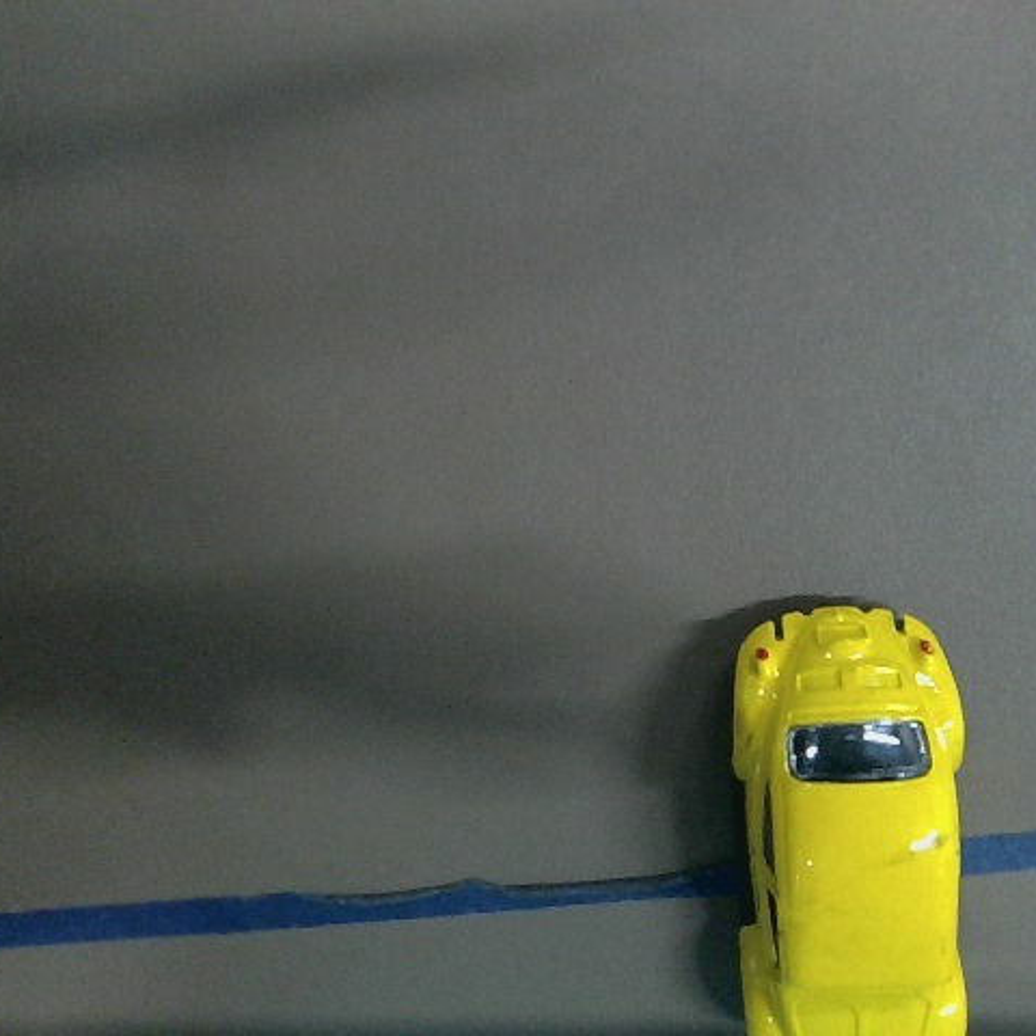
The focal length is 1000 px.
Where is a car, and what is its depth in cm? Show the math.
Location: (849, 745)
Edges: (748, 821), (957, 819)
Size in pixels = sqrt((957 - 748)**2 + (821 - 819)**2) = 209 px
True size ~ 4.0 cm
Distance = focal length * true size / size in pixels = 1000 * 4.0 / 209 = 19.1 cm
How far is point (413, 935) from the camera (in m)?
0.243
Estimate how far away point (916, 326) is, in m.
0.204
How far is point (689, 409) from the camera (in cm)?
21.1
